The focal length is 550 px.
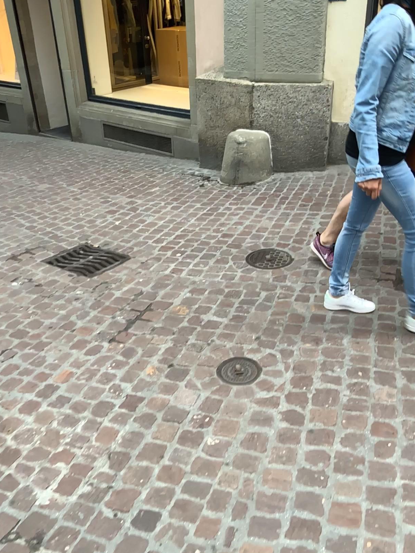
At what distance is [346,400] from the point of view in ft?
7.27

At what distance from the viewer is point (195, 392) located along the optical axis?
2.35m

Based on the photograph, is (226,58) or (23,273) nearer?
(23,273)

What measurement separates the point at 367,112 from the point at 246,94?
110 inches

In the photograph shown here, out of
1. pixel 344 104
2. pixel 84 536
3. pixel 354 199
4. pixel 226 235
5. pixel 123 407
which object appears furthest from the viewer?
pixel 344 104

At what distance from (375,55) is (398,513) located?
161cm

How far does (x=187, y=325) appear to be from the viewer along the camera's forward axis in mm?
2841

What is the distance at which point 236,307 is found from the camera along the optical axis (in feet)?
9.68

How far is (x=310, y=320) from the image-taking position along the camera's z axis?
277cm

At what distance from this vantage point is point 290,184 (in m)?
4.63

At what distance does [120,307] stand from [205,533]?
158 cm

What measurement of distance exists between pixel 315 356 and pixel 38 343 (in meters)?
1.39

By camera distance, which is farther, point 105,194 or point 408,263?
point 105,194

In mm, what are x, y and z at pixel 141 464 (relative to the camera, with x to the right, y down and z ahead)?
(-243, 688, 1991)

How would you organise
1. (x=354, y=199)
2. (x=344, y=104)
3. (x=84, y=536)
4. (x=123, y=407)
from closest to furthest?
1. (x=84, y=536)
2. (x=123, y=407)
3. (x=354, y=199)
4. (x=344, y=104)

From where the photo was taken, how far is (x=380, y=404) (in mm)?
2168

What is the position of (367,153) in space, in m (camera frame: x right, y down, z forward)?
(0.63, -0.49, 2.18)

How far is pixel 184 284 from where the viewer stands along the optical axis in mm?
3245

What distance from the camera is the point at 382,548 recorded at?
1.61 meters

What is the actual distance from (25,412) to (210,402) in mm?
783

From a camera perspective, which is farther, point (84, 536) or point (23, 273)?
point (23, 273)

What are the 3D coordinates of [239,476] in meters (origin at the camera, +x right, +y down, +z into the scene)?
(0.11, 0.70, 1.90)

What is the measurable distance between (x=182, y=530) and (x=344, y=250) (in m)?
1.59
